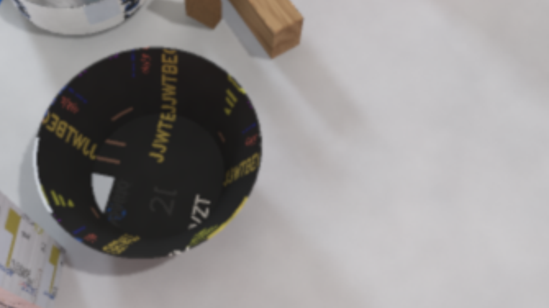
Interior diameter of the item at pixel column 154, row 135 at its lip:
9.8 cm
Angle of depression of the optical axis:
68 deg
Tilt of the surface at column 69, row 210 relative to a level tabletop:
66 deg
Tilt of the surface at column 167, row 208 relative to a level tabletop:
0 deg
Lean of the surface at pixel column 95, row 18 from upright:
0 deg
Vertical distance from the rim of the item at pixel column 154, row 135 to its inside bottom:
3.7 cm
